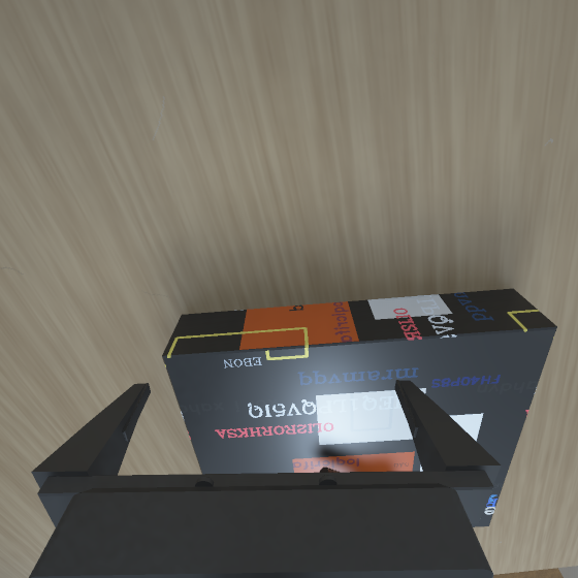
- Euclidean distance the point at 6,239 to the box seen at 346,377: 0.18 meters
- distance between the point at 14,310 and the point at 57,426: 0.09 meters
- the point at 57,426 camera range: 0.24 meters
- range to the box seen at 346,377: 0.17 meters
